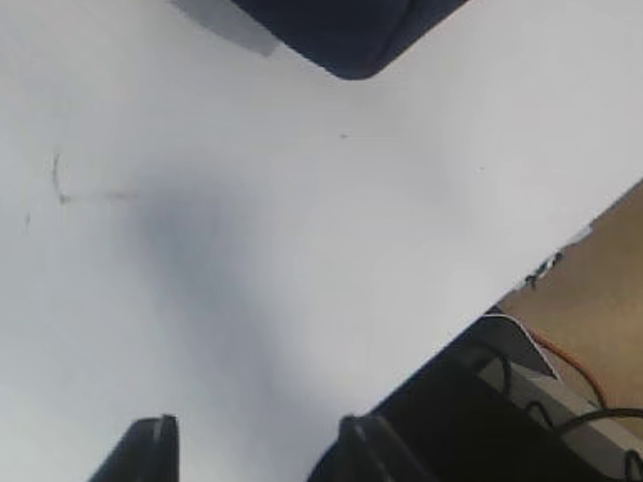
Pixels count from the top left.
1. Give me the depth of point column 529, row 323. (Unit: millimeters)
Roughly 1203 mm
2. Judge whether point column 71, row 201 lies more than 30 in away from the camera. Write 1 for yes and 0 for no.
0
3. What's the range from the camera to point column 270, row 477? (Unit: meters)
Roughly 0.350 m
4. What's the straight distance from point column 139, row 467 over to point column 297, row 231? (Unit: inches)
Roughly 10.2 in
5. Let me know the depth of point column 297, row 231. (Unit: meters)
Roughly 0.354 m
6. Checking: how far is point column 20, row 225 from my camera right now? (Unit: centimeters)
Roughly 32.1 cm
